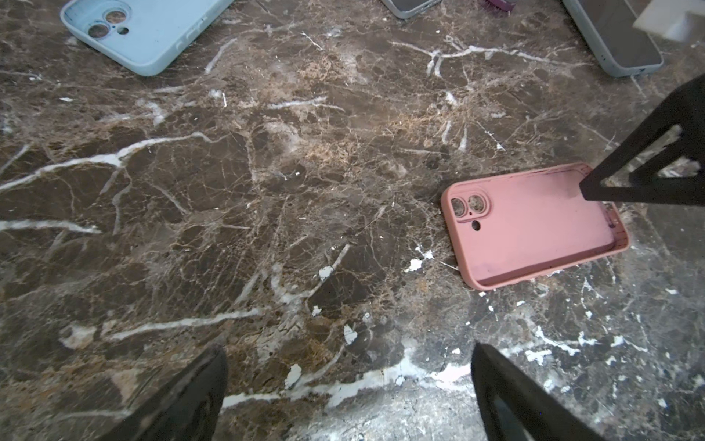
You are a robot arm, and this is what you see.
For the pink case at (534, 225) to come early in a sideways sweep across the picture, which side should the sweep start on, right or left?
right

Because of the light blue case at (145, 30), which side of the frame is the risky lane, left or right?
left

